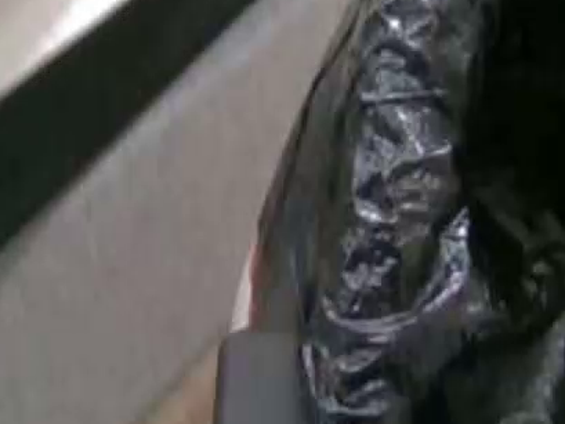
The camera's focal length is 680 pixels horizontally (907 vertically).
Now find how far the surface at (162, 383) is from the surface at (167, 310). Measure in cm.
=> approximately 5.1cm
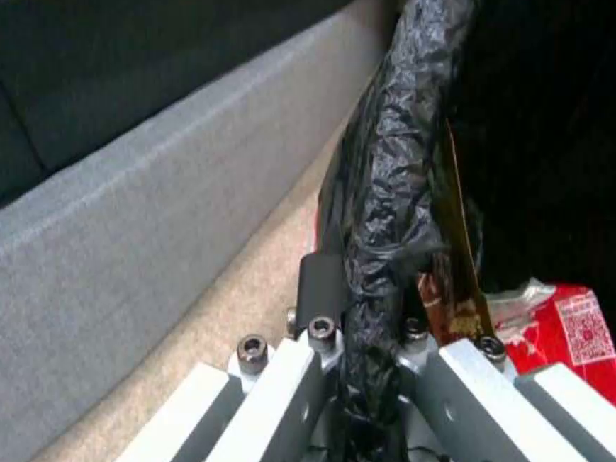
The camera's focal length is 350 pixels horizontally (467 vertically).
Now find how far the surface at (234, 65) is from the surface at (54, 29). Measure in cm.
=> approximately 20.0cm
